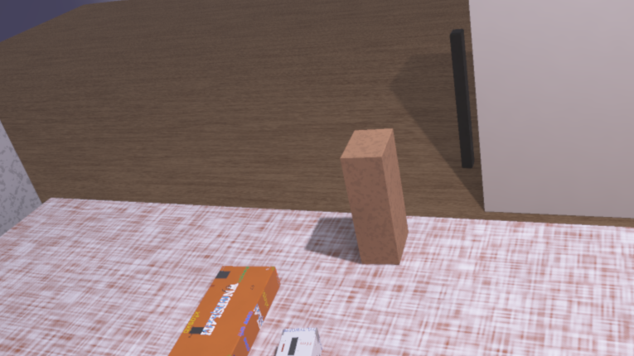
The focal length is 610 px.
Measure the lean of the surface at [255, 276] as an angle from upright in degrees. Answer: 90
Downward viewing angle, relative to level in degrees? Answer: 29
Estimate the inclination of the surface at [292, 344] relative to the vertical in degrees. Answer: 90
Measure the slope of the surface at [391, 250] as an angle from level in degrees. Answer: 90
